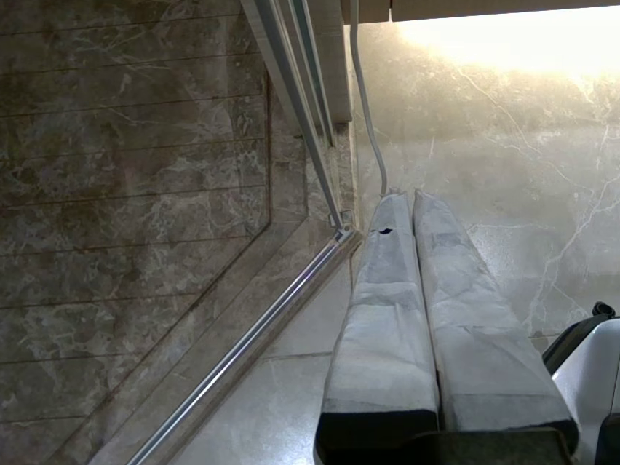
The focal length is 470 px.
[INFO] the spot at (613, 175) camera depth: 66.6 centimeters.
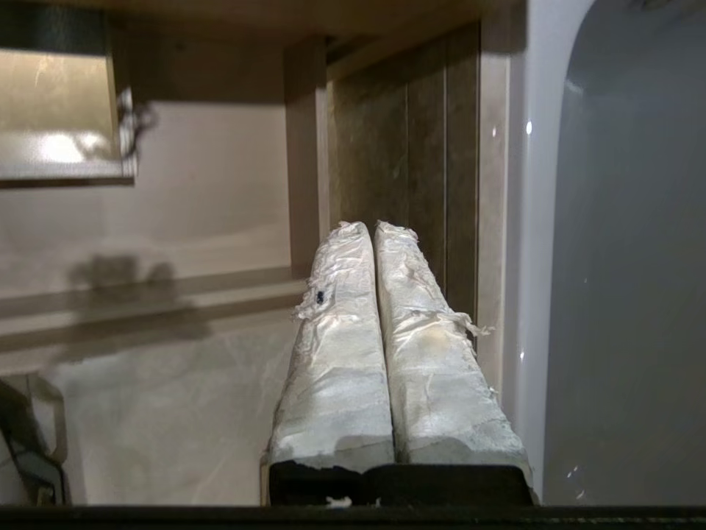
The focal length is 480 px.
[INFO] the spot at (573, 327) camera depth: 57.8 centimeters.
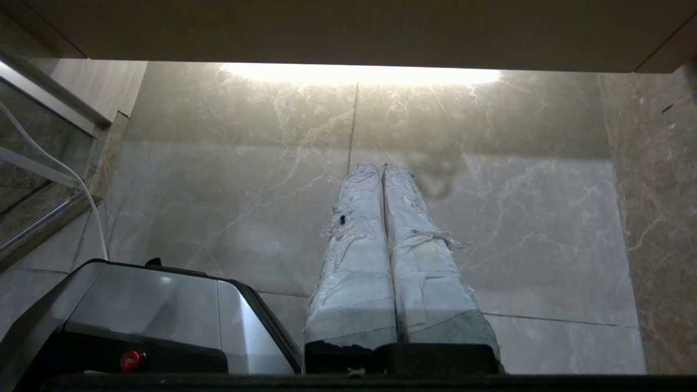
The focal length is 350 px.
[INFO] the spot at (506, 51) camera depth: 55.1 centimeters.
